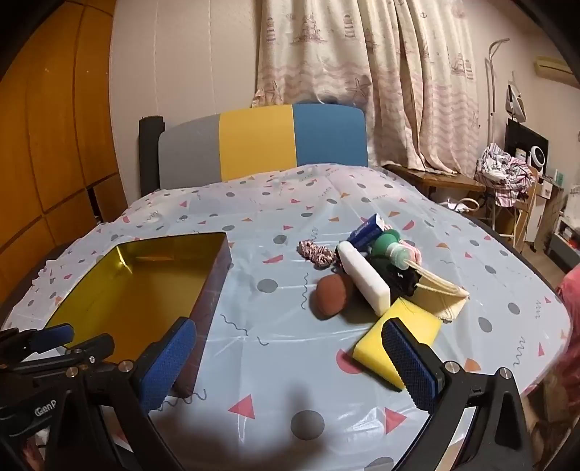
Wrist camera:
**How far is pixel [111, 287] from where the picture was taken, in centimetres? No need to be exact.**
33 centimetres.

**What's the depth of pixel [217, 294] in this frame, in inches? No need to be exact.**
It's 12 inches away.

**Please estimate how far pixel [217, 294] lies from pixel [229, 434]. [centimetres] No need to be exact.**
About 19 centimetres apart.

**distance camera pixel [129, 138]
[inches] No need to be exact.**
43 inches or so.

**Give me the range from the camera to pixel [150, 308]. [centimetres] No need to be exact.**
About 29 centimetres.

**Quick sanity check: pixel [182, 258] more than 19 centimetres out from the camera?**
yes

